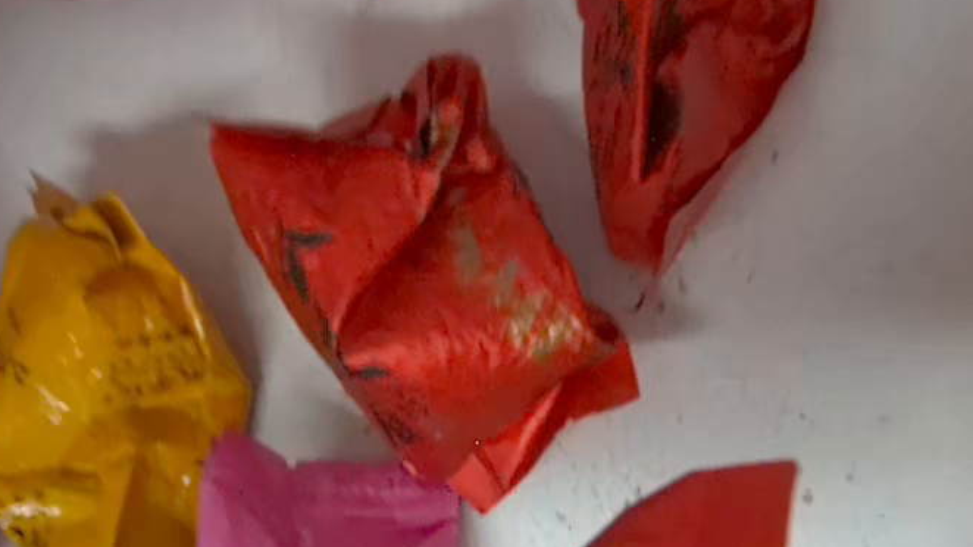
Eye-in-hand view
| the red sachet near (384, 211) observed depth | 18.6 cm |
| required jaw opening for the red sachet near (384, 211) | 4.9 cm |
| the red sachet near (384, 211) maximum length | 7.5 cm |
